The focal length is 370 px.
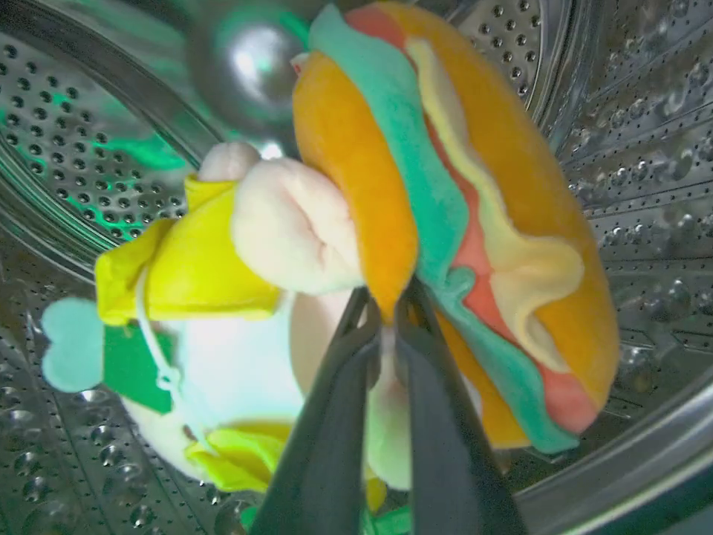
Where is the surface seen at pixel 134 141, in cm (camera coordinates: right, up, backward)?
(-19.5, 11.1, -33.5)

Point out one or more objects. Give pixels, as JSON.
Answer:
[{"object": "plush toy", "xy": [488, 186]}, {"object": "green tag", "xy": [135, 368]}]

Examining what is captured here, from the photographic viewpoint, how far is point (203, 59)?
29.1cm

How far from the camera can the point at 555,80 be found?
295 millimetres

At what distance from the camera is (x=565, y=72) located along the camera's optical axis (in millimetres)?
287

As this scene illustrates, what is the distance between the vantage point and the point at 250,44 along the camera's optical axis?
0.927 ft

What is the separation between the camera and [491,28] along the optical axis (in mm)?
276

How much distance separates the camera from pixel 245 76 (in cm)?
29.8

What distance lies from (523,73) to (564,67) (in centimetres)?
3.5

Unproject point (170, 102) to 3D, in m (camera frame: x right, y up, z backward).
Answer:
(-0.155, 0.138, -0.315)

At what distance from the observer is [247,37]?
0.279 m

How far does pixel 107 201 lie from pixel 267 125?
173mm

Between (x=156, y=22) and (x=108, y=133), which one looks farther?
(x=108, y=133)

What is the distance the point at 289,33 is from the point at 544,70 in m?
0.214

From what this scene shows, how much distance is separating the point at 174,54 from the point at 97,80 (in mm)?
70

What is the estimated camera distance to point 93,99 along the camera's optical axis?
311 mm
